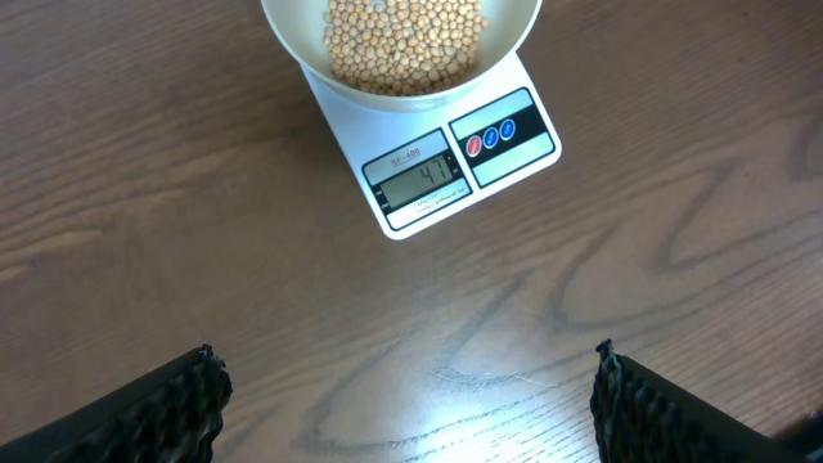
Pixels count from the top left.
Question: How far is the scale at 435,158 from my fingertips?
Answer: 23.6 centimeters

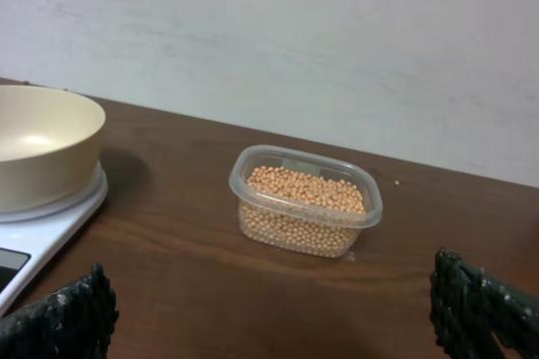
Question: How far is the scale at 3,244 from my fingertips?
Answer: 27.9 centimeters

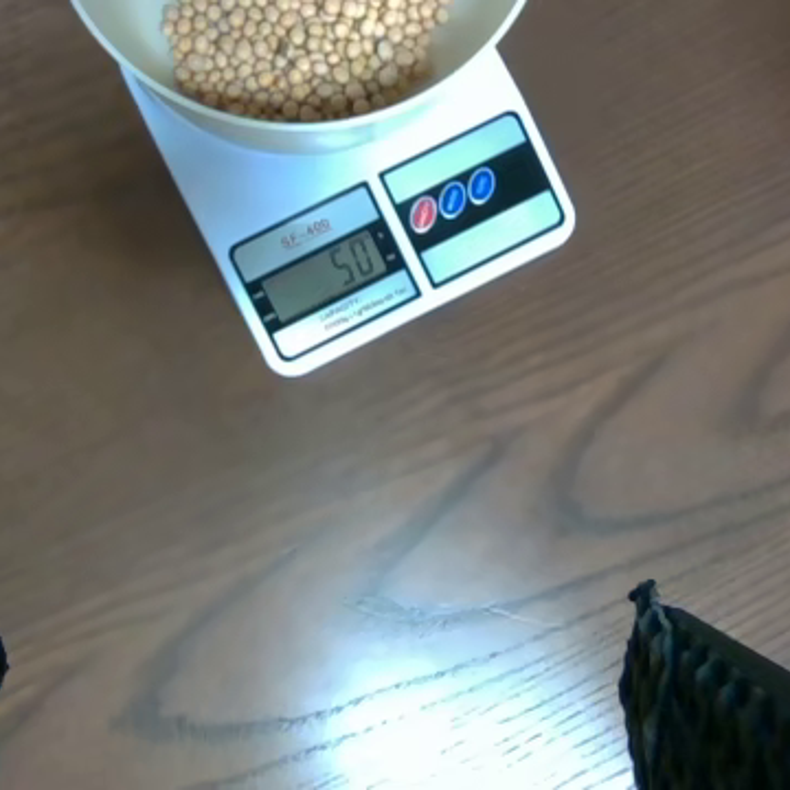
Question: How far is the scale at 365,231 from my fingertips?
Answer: 24.0 centimeters

